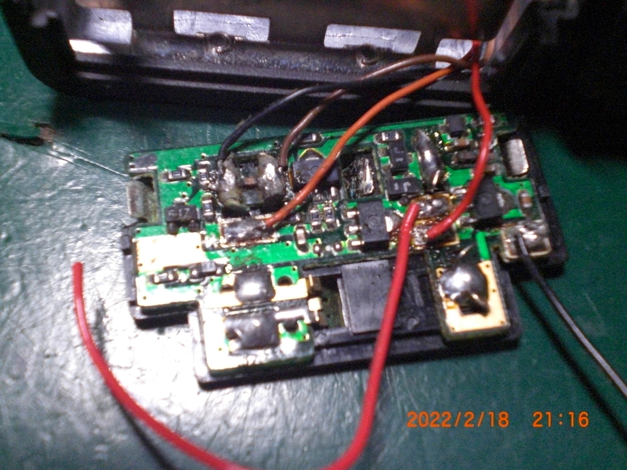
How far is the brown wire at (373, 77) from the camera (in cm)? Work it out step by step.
Opposite edges: (279, 157), (470, 51)
Physical size ≈ 2.2 cm
Apparent size = √((470 - 279)² + (157 - 51)²) = 218 px
Focal length ≈ 920 px
Depth = focal length × physical size / apparent size = 920 × 2.2 / 218 = 9.3 cm
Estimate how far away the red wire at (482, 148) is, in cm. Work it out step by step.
Opposite edges: (479, 65), (432, 239)
Physical size ≈ 1.8 cm
Apparent size = √((479 - 432)² + (239 - 65)²) = 180 px
Depth = focal length × physical size / apparent size = 920 × 1.8 / 180 = 9.2 cm
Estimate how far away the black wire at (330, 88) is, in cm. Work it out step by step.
Opposite edges: (217, 156), (424, 69)
Physical size ≈ 2.2 cm
Apparent size = √((424 - 217)² + (156 - 69)²) = 225 px
Depth = focal length × physical size / apparent size = 920 × 2.2 / 225 = 9.0 cm
